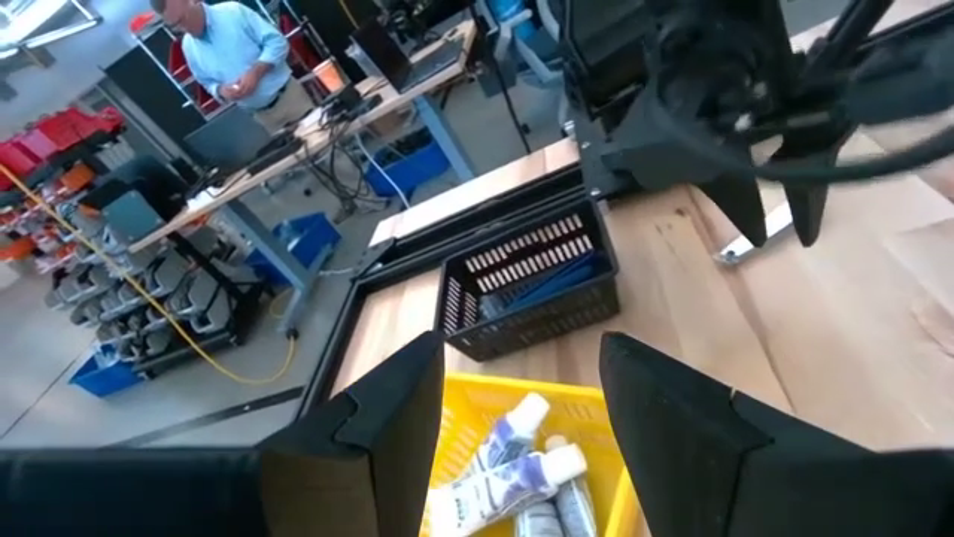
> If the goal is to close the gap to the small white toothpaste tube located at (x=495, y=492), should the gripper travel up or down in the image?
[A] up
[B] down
[B] down
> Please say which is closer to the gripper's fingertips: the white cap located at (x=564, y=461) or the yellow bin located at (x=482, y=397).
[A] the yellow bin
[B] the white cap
[B] the white cap
